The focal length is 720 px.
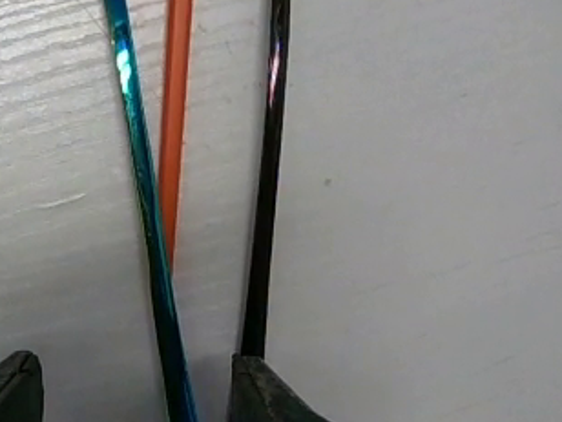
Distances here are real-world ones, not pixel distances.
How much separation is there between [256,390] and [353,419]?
69 millimetres

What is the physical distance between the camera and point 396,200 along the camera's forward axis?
0.177m

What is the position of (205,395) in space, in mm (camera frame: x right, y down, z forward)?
(-18, 44, 166)

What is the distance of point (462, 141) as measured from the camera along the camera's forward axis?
18.1 centimetres

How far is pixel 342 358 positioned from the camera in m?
0.176

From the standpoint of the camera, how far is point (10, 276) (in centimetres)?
15.1

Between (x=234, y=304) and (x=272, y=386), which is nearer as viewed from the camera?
(x=272, y=386)

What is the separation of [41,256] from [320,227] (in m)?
0.065

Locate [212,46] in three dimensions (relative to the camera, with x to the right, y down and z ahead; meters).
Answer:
(-0.015, -0.036, 0.161)

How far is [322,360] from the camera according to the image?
174 millimetres

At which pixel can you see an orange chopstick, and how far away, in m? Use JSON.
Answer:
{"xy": [177, 46], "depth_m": 0.158}

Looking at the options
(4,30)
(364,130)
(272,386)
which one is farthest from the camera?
(364,130)

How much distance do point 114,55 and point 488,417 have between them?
0.129 metres

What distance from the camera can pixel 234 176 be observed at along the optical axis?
16.5 centimetres

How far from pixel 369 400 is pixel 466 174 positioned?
5.9 centimetres

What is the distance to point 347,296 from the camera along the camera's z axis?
0.575ft

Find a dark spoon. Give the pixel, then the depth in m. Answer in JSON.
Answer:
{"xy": [269, 174], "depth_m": 0.165}

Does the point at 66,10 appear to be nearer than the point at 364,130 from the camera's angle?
Yes

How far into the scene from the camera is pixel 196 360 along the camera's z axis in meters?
0.165
